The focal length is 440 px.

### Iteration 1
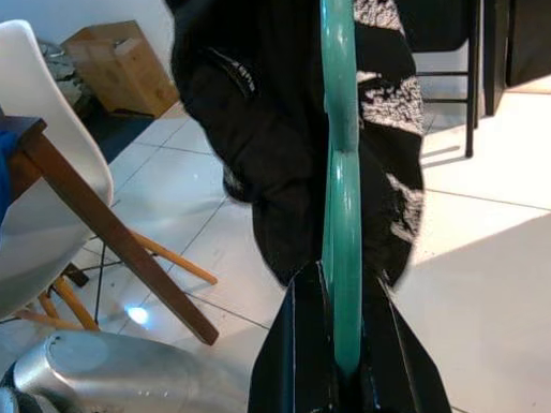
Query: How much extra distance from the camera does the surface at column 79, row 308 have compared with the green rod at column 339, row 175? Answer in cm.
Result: 99.5

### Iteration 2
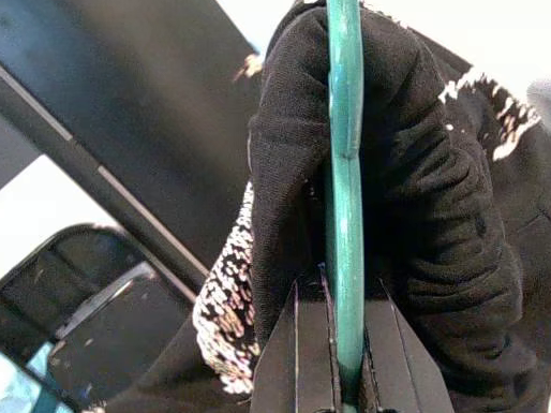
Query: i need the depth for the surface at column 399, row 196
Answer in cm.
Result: 10.5
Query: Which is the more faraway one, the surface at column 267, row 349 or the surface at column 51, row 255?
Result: surface at column 51, row 255
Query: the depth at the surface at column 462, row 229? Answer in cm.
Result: 10.4

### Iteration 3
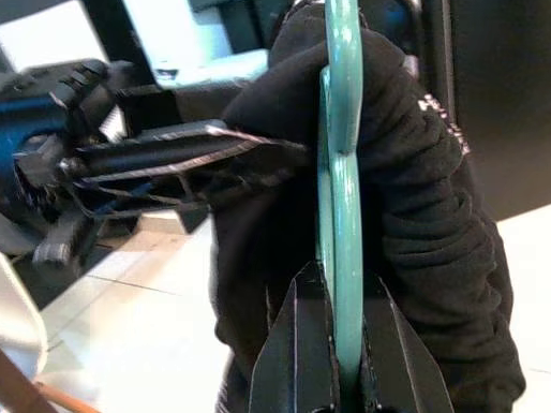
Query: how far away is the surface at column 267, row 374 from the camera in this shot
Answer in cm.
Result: 6.8
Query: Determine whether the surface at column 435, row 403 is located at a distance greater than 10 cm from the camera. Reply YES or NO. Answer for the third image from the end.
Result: NO.
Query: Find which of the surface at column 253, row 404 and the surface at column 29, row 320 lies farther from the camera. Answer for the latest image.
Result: surface at column 29, row 320
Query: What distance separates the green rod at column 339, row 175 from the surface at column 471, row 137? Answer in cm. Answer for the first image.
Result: 114.7
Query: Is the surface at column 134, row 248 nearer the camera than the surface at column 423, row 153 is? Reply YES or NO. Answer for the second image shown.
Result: NO.
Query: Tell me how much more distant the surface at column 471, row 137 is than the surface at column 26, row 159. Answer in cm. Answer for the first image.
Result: 39.6
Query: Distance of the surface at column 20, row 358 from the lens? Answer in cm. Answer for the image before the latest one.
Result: 102.4
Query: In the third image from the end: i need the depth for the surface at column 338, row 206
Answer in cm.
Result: 7.2
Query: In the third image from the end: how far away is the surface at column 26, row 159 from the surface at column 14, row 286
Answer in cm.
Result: 33.1
